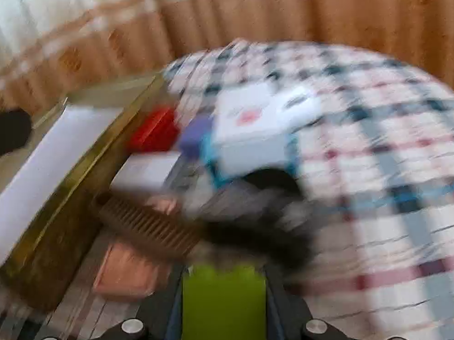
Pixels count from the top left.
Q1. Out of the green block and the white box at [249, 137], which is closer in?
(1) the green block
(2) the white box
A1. (1)

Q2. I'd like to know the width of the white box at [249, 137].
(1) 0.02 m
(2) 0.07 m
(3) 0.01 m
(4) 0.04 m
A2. (4)

